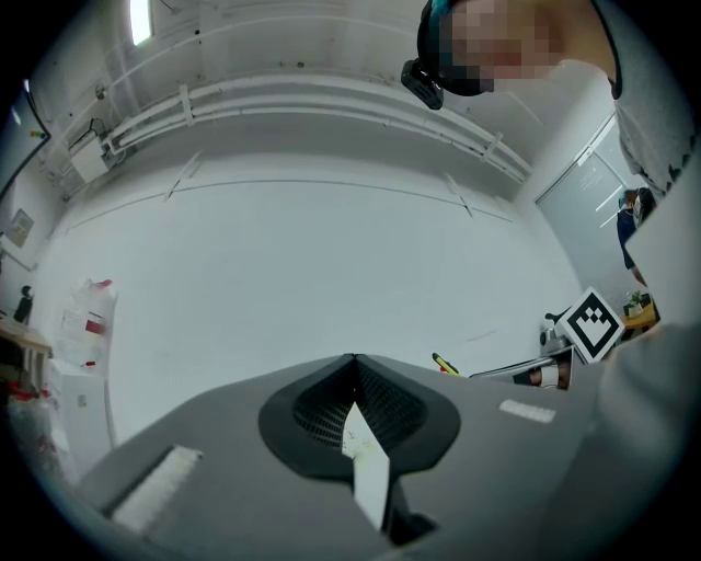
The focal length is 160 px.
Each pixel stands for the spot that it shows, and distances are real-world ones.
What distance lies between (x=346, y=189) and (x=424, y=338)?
971mm

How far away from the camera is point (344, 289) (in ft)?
2.34

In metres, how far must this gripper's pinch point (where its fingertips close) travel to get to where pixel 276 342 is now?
0.57

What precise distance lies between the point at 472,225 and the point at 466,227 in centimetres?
11.5

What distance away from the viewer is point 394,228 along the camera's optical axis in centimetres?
92.2

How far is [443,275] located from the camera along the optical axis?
2.788 feet

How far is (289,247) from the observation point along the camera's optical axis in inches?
29.32

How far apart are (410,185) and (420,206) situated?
0.783 feet

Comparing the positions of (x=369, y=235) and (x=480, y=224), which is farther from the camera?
(x=480, y=224)

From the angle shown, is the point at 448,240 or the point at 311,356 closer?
the point at 311,356

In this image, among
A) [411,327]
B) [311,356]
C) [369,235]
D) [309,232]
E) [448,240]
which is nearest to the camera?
[311,356]

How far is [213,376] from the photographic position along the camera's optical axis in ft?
1.49

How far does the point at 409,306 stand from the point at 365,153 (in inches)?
54.90

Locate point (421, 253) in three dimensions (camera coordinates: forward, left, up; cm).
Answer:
(88.2, -39.2, 14.0)

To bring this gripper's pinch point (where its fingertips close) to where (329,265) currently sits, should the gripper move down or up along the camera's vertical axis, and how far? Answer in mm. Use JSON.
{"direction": "up", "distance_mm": 112}

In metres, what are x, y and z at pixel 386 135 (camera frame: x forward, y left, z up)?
(1.619, -0.423, 1.746)

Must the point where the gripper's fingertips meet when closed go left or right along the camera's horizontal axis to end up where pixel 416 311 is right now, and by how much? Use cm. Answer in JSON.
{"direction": "right", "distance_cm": 29.7}

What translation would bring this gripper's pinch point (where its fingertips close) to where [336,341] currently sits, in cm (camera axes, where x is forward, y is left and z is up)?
(50.7, 6.4, -19.2)

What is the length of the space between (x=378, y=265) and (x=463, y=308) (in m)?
0.53

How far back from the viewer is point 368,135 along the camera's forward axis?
60.01 inches

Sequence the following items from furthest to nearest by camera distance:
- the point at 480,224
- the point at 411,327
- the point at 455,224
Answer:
the point at 480,224 > the point at 455,224 > the point at 411,327

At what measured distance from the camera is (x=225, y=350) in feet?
1.67

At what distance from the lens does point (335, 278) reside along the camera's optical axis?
0.72 metres

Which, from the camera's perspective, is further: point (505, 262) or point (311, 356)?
point (505, 262)

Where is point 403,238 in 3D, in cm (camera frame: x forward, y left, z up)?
(90.3, -29.8, 22.9)

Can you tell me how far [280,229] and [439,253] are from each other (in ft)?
2.94

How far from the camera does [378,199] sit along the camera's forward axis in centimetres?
100.4
